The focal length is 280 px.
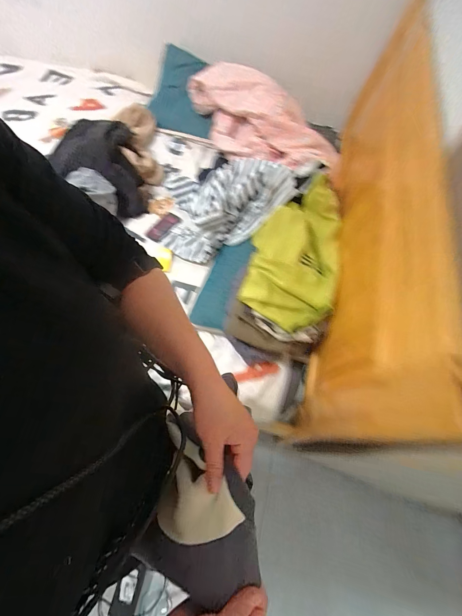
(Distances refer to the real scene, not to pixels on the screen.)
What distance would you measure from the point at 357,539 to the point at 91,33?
274.6 centimetres

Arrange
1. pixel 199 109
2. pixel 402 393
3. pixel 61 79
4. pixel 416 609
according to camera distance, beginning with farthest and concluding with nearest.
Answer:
pixel 61 79
pixel 199 109
pixel 416 609
pixel 402 393

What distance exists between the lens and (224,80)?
1.167 m

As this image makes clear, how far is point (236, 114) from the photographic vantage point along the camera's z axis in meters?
1.221

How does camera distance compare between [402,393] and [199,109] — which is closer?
[402,393]

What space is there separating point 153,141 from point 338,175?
35.32 inches

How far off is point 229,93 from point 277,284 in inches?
36.49

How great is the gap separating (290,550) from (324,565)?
0.133m

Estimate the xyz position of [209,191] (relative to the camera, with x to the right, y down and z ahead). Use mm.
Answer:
(-76, -416, 1000)

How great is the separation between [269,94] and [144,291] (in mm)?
1193

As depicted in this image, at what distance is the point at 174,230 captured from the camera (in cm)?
113.2

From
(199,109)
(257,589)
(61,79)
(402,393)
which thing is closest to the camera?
(257,589)

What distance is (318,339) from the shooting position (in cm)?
75.8

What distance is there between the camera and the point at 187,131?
4.395 feet

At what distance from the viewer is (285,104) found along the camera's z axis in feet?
3.793

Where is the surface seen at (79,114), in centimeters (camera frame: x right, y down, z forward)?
(-72.7, -93.0, 134.7)

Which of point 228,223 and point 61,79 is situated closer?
point 228,223

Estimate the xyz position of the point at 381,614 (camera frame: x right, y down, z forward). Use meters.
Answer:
(0.547, 1.112, 1.016)

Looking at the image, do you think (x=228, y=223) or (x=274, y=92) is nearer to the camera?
(x=228, y=223)

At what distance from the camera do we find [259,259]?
0.821 m

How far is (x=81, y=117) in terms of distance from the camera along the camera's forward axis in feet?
4.401

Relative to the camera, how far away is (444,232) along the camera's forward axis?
72.8cm

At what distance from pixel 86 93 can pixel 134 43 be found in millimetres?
425
